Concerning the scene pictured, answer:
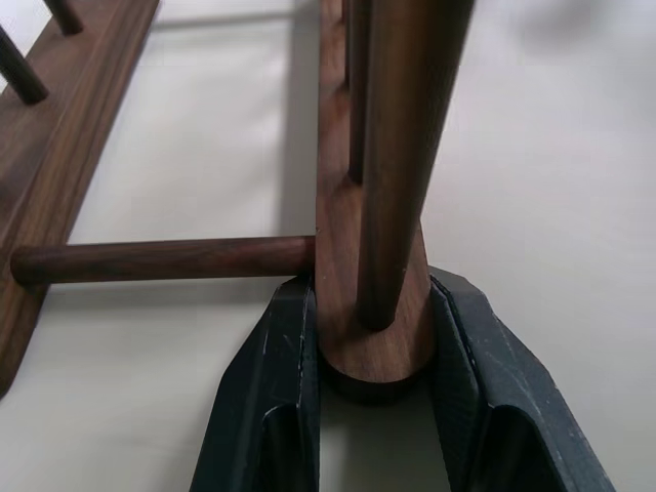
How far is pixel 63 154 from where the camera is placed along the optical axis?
0.122 meters

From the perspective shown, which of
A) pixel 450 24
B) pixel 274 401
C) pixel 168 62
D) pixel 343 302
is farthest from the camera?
pixel 168 62

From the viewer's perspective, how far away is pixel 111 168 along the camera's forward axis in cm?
14.2

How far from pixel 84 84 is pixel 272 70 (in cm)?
6.8

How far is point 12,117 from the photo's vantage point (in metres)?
0.126

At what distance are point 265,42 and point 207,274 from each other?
0.127 m

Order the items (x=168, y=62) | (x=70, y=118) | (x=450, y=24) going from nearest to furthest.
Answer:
1. (x=450, y=24)
2. (x=70, y=118)
3. (x=168, y=62)

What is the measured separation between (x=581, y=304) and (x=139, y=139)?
15.2 cm

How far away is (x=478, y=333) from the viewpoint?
0.222ft

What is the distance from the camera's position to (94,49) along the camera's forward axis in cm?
14.5

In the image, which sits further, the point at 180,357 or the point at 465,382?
the point at 180,357

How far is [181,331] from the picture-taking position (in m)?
0.102

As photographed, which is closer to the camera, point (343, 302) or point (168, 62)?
point (343, 302)

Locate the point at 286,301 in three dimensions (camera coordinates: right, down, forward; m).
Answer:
(-0.008, 0.011, 0.079)

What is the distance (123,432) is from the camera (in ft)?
0.288

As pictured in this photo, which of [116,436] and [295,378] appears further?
[116,436]

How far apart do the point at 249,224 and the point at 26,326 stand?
0.205 feet

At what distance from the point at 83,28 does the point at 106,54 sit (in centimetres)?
1.7

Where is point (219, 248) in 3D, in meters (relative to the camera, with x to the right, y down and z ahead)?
(-0.025, 0.000, 0.094)

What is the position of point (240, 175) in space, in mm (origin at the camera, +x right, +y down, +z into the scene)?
(-29, -23, 131)

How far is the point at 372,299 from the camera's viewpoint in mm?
72

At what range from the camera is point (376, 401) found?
8.4cm

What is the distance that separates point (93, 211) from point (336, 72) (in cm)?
9.1
